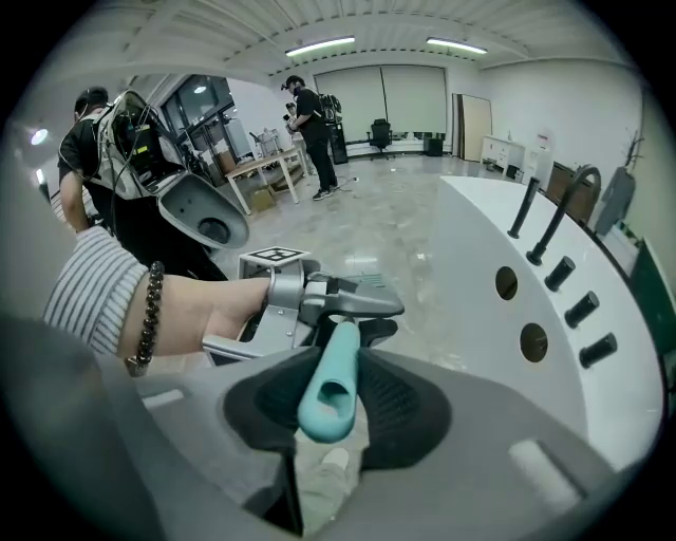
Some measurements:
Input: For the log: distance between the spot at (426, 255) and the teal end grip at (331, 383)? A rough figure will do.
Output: 123 centimetres.
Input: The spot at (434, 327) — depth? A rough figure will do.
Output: 75 centimetres.
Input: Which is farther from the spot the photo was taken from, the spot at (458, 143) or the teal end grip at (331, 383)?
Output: The spot at (458, 143).
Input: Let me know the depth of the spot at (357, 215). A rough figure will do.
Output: 170 centimetres.
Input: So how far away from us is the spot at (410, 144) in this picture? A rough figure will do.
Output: 371 centimetres.
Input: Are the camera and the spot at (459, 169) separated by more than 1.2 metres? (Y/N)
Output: Y.
